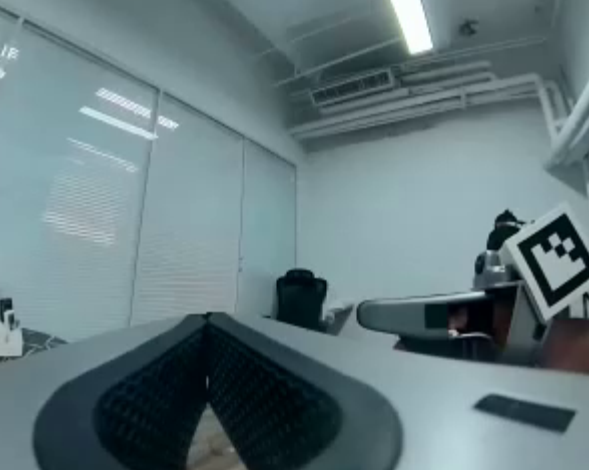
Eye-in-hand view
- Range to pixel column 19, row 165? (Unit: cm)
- 106.6 cm.
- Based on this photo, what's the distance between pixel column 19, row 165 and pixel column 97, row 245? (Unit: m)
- 0.639 m.
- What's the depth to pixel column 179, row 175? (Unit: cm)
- 208.5 cm.
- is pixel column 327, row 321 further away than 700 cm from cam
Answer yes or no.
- No.
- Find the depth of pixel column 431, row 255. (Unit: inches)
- 129.7 in.
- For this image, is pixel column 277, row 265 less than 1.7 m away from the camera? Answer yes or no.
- No.
